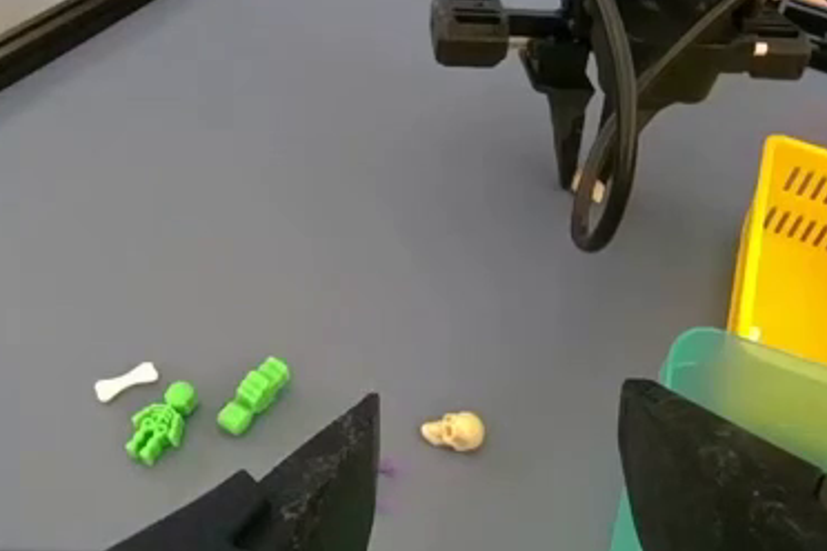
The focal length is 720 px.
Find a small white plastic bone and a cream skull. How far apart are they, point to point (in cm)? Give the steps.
Small white plastic bone: pixel (141, 374), depth ≈ 30.2 cm
Cream skull: pixel (459, 434), depth ≈ 28.9 cm
Offset across the image ≈ 13.5 cm
Depth offset = 30.2 − 28.9 = 1.3 cm
Total distance = √(offset across the image² + depth offset²) = √(13.5² + 1.3²) = 13.6 cm
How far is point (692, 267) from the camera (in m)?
0.378
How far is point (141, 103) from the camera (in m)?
0.423
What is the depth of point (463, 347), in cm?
33.1
